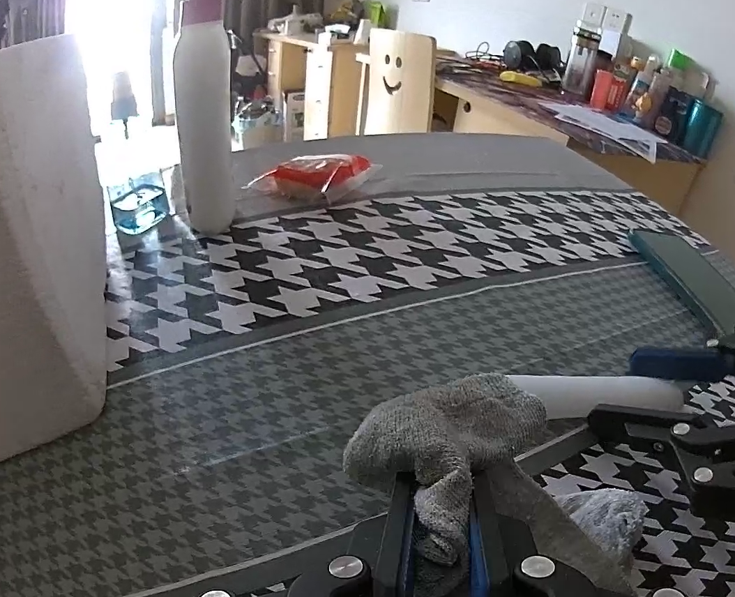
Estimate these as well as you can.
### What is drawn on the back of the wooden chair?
A smiley face

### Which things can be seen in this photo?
There is grey fabric in a gripper, a tall white bottle, a small bottle of blue liquid, a red and clear packet, a patterned tablecloth, a wooden chair and a cluttered desk.

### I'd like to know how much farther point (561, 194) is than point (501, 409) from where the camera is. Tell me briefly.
Approximately 10.4 inches.

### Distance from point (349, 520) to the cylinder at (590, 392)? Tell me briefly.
Close to 4.7 inches.

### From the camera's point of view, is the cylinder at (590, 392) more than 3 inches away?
Yes

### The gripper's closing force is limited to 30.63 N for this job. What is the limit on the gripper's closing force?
The closing force is limited to 30.63 N.

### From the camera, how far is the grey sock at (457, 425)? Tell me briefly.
Approximately 4.4 inches.

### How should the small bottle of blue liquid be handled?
Keep it upright and grip it gently so that it doesn't spill.

